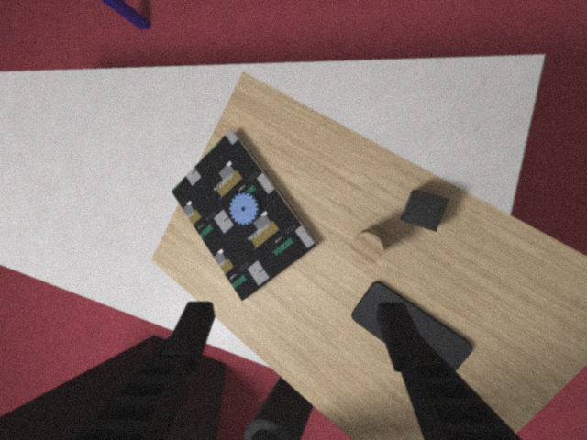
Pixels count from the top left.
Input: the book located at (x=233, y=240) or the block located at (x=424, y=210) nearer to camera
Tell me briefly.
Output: The block is closer to the camera.
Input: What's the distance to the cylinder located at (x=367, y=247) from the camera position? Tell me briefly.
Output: Somewhere near 33.1 cm.
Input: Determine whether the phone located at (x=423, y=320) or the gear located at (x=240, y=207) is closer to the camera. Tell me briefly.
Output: The phone is in front.
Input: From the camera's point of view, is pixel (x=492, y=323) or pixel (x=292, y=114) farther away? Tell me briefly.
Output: I think pixel (x=292, y=114).
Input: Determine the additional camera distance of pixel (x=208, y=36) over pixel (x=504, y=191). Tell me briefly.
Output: I'd say 115.0 cm.
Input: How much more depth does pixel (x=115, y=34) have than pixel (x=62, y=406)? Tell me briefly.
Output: 62.0 cm more distance.
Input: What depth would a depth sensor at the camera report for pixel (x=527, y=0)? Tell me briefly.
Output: Roughly 101.0 cm.
